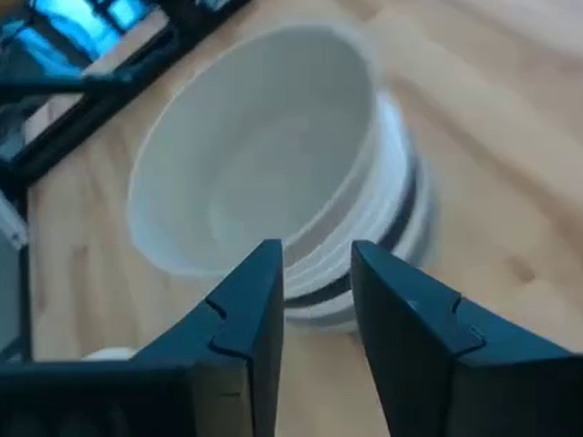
[request] Tell me the width of the top white bowl in the real world.
[reply] 16.5 cm, roughly.
